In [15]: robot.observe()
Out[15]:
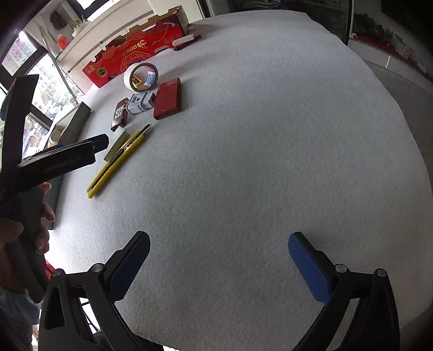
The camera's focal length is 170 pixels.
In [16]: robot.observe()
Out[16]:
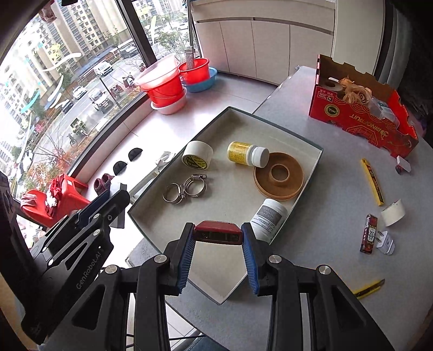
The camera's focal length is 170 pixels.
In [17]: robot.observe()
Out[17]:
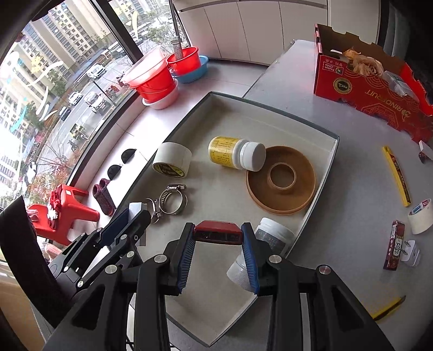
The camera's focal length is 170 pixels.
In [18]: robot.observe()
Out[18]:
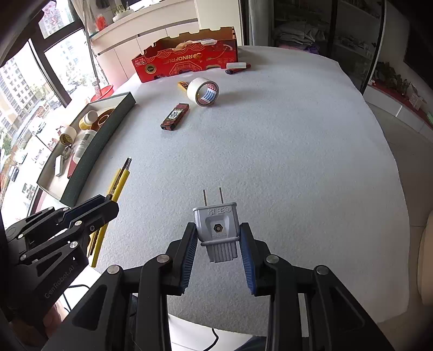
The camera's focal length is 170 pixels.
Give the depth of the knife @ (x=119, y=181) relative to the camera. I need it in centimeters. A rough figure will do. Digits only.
15
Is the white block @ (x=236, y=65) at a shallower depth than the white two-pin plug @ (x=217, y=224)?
no
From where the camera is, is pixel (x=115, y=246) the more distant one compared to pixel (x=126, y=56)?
no
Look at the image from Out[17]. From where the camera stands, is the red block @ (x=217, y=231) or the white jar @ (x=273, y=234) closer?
red block
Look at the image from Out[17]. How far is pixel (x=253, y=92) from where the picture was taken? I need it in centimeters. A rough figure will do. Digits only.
26
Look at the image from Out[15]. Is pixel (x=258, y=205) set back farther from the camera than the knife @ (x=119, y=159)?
no
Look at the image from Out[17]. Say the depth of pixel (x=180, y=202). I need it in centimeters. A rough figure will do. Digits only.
21
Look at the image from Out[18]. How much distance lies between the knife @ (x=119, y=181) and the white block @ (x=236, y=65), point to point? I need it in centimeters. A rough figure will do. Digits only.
38
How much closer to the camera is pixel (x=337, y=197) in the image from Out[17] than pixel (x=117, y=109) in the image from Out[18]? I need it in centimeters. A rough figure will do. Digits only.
12
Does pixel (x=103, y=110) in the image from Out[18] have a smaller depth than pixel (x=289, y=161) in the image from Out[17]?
no
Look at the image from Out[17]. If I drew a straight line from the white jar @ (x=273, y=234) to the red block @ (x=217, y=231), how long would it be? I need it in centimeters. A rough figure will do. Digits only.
6
